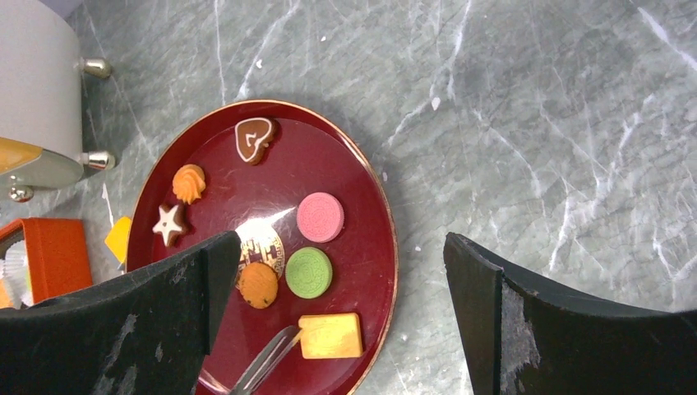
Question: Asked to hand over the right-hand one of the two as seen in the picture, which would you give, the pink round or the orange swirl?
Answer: the pink round

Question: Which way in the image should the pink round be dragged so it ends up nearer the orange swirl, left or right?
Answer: left

